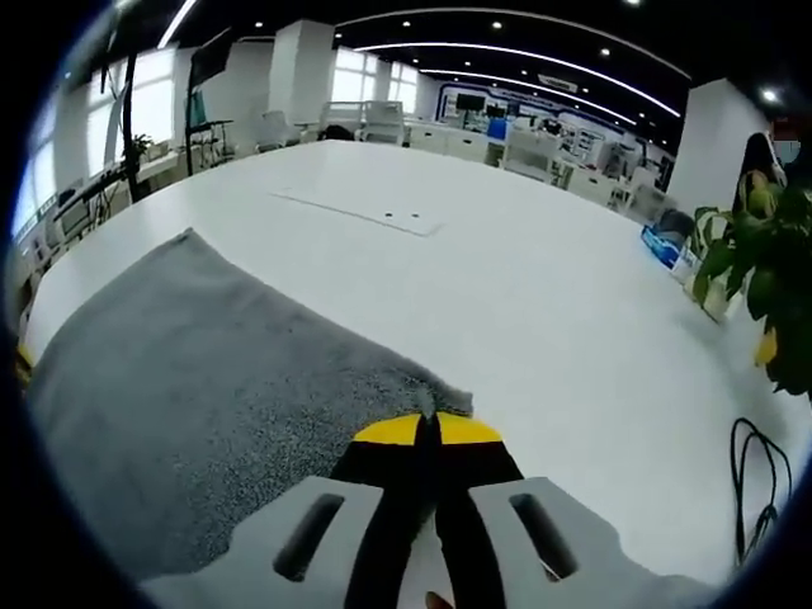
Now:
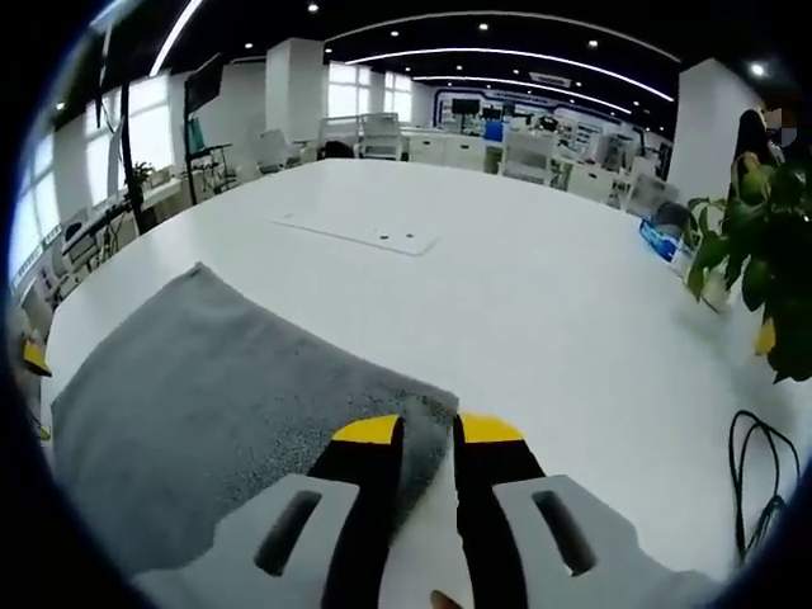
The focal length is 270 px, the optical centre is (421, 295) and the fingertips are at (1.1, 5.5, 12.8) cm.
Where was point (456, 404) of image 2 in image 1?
[469, 401]
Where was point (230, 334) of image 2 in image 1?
[218, 305]
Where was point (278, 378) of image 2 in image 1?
[270, 356]
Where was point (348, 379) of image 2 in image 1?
[349, 363]
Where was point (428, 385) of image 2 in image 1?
[431, 373]
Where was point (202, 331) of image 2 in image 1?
[187, 301]
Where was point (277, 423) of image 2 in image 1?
[262, 409]
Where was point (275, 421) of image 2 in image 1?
[261, 408]
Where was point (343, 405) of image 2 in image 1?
[346, 394]
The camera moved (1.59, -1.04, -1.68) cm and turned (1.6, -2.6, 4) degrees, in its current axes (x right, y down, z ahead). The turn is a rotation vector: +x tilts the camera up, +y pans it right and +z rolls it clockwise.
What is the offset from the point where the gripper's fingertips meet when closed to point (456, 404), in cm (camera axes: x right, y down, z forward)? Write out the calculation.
In image 1: (469, 401)
Lens distortion: small
Without the rotation = (469, 401) rotated by (-1.6, 2.6, -4) degrees = (490, 407)
Shift in x = 490 - 456 = 34 px
Pixels from centre = 490 - 421 = 69 px
Depth = (focal length * move right - pixels from centre * move ahead) / shift = (270 * 1.59 - 69 * (-1.68)) / 34 = (429.3 - (-115.92)) / 34 = 545.22 / 34 = 16.0 cm
Right of the camera ≈ 2.2 cm
Down from the camera ≈ 6.8 cm
From the fingertips = (right, down, depth) - fingertips = (2.2, 6.8, 16.0) - (1.1, 5.5, 12.8) = (1.1, 1.3, 3.2) cm
Between the fingers? no
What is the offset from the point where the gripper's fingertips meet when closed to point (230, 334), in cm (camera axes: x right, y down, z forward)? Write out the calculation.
In image 1: (218, 305)
Lens distortion: too large to triangulate
Depth ≈ 19.0 cm
Right of the camera ≈ -16.6 cm
Down from the camera ≈ 3.4 cm
From the fingertips = (right, down, depth) - fingertips = (-16.6, 3.4, 19.0) - (1.1, 5.5, 12.8) = (-17.7, -2.1, 6.2) cm
Between the fingers? no
